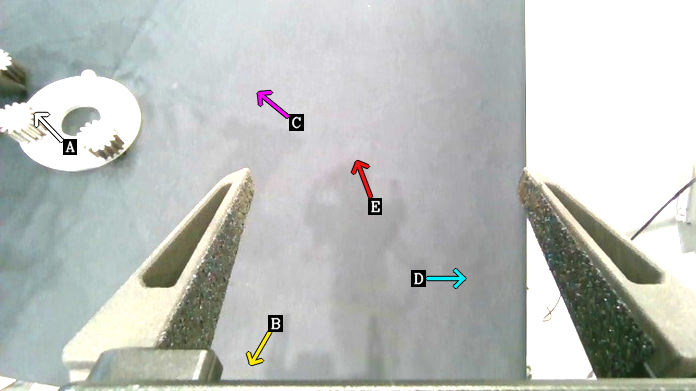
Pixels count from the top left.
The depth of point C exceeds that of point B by 12.4 centimeters.
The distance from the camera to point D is 45.9 centimeters.
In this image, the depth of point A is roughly 42.8 centimeters.
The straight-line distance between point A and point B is 39.7 centimeters.
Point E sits 49.8 centimeters from the camera.
